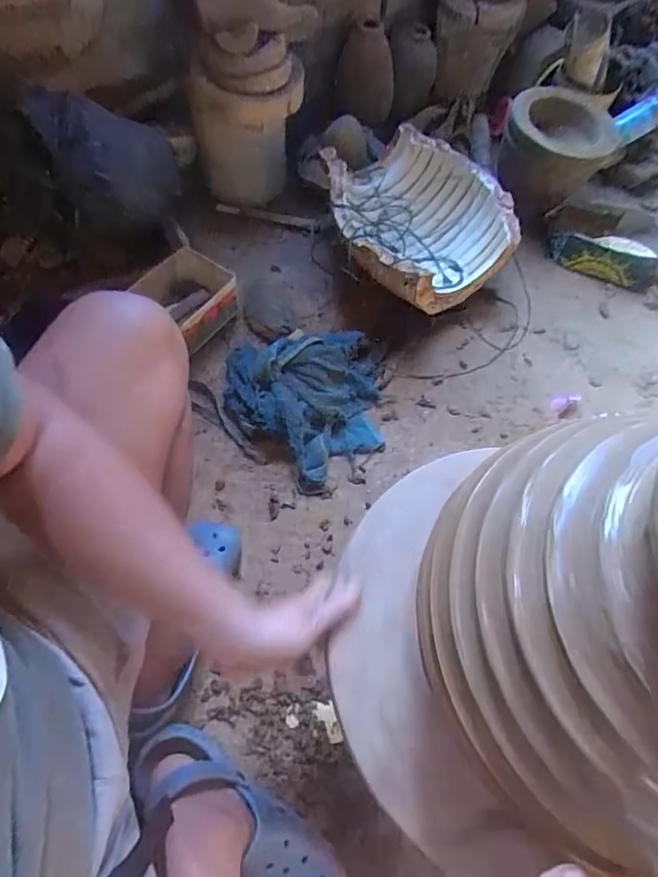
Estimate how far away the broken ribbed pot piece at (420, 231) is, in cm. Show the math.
Edge pixels: (323, 148), (472, 295)
Physical size ≈ 40.3 cm
Size in the image = √((472 − 323)² + (295 − 148)²) = 209 px
Focal length ≈ 510 px
Depth = focal length × physical size / size in the image = 510 × 40.3 / 209 = 98.3 cm
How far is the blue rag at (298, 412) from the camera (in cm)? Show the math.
Edge pixels: (304, 334), (304, 492)
Physical size ≈ 26.7 cm
Size in the image = 492 − 334 = 158 px
Depth = focal length × physical size / size in the image = 510 × 26.7 / 158 = 86.2 cm
